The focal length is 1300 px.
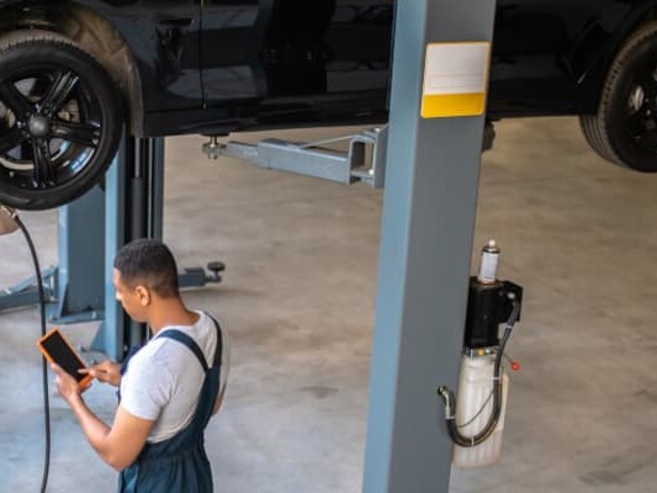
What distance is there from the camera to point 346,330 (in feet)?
22.2

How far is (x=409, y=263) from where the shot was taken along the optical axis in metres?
3.55

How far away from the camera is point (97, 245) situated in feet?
21.3

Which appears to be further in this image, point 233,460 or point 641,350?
point 641,350

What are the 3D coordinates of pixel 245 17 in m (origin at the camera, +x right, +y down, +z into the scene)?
(-0.26, -0.73, 4.16)

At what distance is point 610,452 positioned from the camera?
562cm

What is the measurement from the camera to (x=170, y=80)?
4118mm

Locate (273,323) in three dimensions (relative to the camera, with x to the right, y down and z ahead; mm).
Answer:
(-291, 404, 6814)

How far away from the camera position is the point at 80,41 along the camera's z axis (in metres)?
3.99

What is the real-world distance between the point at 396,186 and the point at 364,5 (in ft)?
3.31

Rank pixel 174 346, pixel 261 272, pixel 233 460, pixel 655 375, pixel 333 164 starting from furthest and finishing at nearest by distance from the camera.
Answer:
pixel 261 272 → pixel 655 375 → pixel 233 460 → pixel 333 164 → pixel 174 346

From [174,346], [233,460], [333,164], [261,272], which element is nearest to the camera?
[174,346]

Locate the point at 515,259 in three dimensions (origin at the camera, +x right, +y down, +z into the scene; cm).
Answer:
(115, 8, 806)

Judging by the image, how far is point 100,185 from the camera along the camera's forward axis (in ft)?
19.2

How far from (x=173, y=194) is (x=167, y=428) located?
19.3 feet

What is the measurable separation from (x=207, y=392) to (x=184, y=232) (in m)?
4.95

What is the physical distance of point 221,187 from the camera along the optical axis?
9.30m

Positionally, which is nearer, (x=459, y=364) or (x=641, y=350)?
(x=459, y=364)

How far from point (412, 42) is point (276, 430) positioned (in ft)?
8.53

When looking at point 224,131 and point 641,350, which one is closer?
point 224,131

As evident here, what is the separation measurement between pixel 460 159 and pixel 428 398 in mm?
698

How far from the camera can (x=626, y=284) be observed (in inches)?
301

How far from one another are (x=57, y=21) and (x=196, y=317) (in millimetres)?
1189
